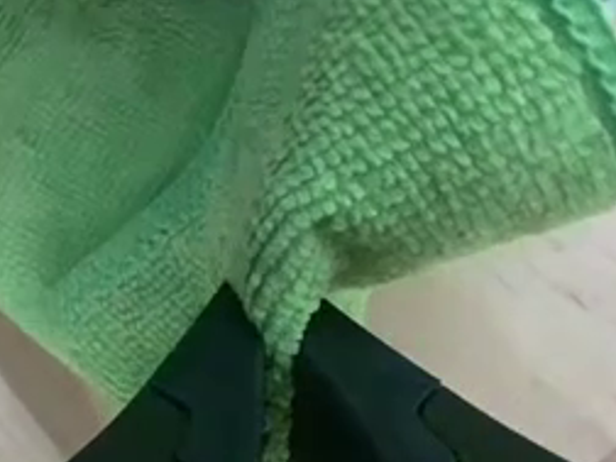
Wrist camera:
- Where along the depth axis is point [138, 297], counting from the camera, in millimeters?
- ~131 mm
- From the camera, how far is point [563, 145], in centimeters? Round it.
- ~9 cm
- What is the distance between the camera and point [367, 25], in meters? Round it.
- ~0.09 m
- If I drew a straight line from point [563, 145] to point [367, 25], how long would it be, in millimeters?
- ~24 mm
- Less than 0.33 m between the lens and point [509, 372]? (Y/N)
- Y
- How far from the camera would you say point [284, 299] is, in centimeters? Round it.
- ~9 cm
